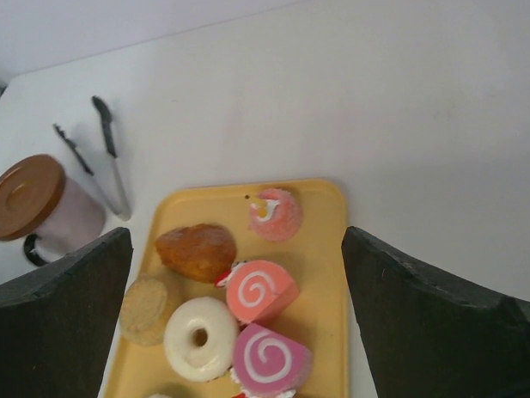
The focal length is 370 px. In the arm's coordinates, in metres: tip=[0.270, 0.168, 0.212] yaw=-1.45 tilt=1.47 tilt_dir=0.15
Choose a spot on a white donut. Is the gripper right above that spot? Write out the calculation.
White donut: at (201, 324)
Where the gripper would land: (320, 337)
Error right in the picture ≈ -0.097 m
Error up in the picture ≈ 0.012 m
Picture right, in the arm's axes = (cos(yaw), sin(yaw)) = (cos(-1.45), sin(-1.45)) = (0.121, -0.993)
Picture up, in the arm's axes = (-sin(yaw), cos(yaw)) = (0.993, 0.121)
Move = error right * picture right + error up * picture up = -0.097 * (0.121, -0.993) + 0.012 * (0.993, 0.121) = (0.000, 0.098) m
New position = tip + move = (0.270, 0.168) + (0.000, 0.098) = (0.270, 0.266) m
Distance to move = sqrt(0.000^2 + 0.098^2) = 0.098 m
Lined up (within 0.02 m)? 0.098 >= 0.02, so no
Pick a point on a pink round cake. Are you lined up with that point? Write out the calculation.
Pink round cake: at (277, 217)
Where the gripper would land: (320, 337)
Error right in the picture ≈ -0.025 m
Error up in the picture ≈ 0.108 m
Picture right, in the arm's axes = (cos(yaw), sin(yaw)) = (cos(-1.45), sin(-1.45)) = (0.121, -0.993)
Picture up, in the arm's axes = (-sin(yaw), cos(yaw)) = (0.993, 0.121)
Move = error right * picture right + error up * picture up = -0.025 * (0.121, -0.993) + 0.108 * (0.993, 0.121) = (0.104, 0.038) m
New position = tip + move = (0.270, 0.168) + (0.104, 0.038) = (0.374, 0.206) m
Distance to move = sqrt(0.104^2 + 0.038^2) = 0.111 m
Lined up (within 0.02 m)? 0.111 >= 0.02, so no
